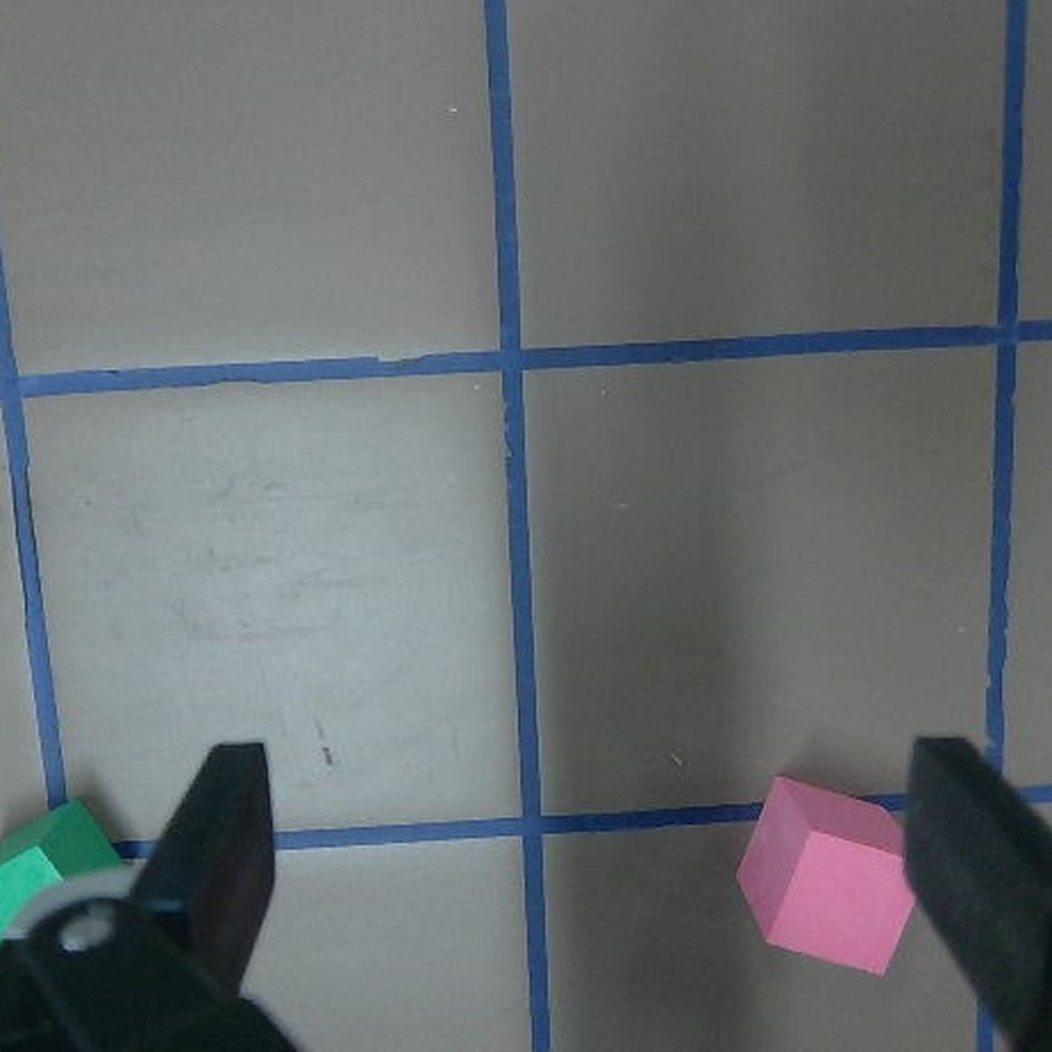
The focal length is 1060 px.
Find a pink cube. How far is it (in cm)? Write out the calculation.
Location: (823, 882)
Edges: (804, 952), (855, 798)
Size in pixels = √((855 - 804)² + (952 - 798)²) = 162 px
Real size ≈ 7.9 cm
Depth = focal length × real size / size in pixels = 1060 × 7.9 / 162 = 51.7 cm
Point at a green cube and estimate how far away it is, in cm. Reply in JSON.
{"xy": [67, 846], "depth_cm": 50.5}
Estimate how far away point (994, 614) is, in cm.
53.3
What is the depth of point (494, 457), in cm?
51.4
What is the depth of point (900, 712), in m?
0.540
